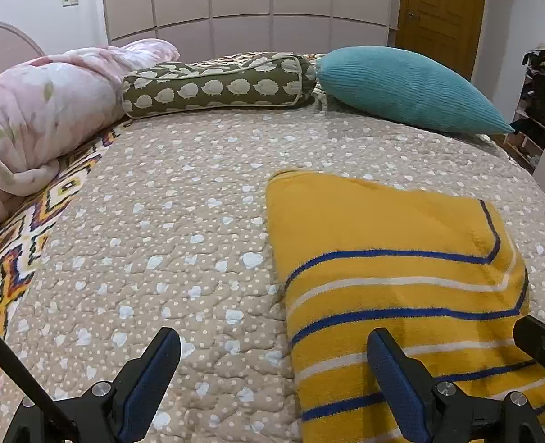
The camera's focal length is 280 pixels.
- Is the spot at pixel <378, 34> out past 93 cm from the camera? (Y/N)
= Y
- how much farther is the spot at pixel <325, 189> compared to the spot at pixel <438, 346>
Answer in centimeters. Digits only.
= 11.3
- Tell me the distance between the camera and the spot at pixel <222, 317>. Answer in centimeters. Digits only.
= 20.1
- Checking: how far is the spot at pixel <127, 131> from my camera right now in centimeters? Digits only.
= 50.7
- How far are the spot at pixel <378, 34> and the spot at pixel <403, 219> from each other in centimeters? Digits only.
= 213.4
- I need to know which of the spot at pixel <315, 99> and the spot at pixel <403, 219> is farther from the camera.
= spot at pixel <315, 99>
- How far is it from the spot at pixel <222, 317> over to the spot at pixel <315, 99> in centimeters? Digits only.
= 54.6
